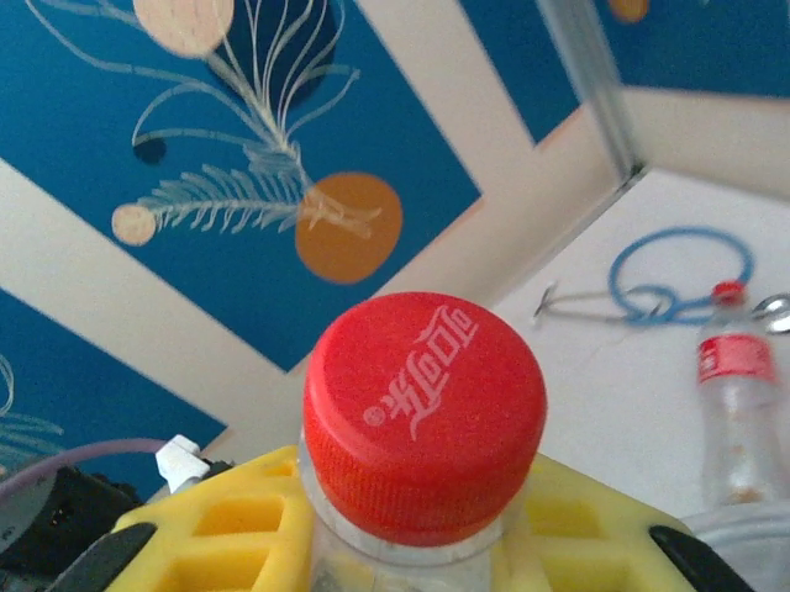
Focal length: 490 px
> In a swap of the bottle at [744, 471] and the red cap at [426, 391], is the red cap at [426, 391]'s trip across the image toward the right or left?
Right.
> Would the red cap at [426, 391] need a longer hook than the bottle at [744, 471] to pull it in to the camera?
No.
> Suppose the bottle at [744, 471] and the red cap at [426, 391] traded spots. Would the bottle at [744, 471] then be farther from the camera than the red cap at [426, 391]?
No.
